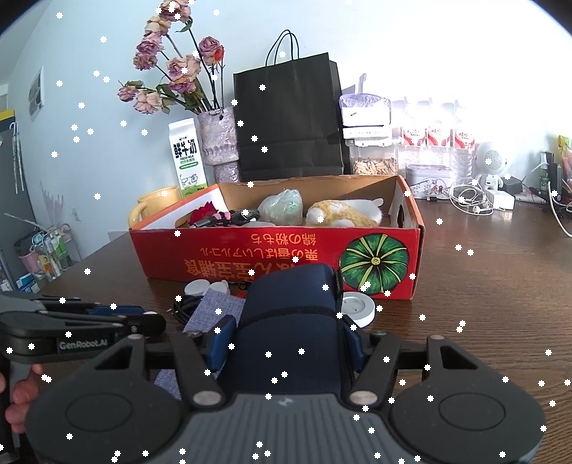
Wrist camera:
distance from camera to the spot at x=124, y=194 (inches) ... 40.3
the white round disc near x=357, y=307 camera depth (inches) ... 8.4
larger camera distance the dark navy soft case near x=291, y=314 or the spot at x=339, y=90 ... spot at x=339, y=90
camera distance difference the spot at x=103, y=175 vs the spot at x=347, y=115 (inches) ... 21.7
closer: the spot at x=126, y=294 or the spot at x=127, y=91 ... spot at x=126, y=294
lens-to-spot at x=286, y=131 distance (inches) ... 22.4
